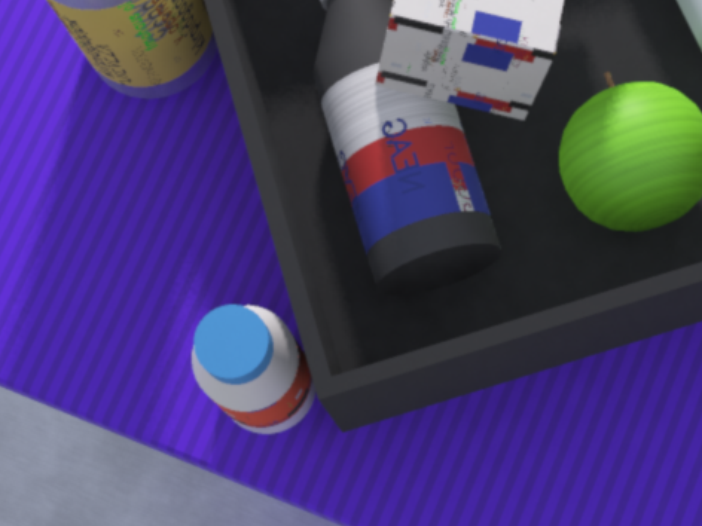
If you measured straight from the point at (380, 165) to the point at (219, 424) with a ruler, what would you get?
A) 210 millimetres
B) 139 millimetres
B) 139 millimetres
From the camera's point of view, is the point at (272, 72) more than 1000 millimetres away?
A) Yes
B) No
B) No
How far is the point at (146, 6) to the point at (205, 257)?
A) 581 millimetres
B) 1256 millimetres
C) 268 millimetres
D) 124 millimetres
D) 124 millimetres
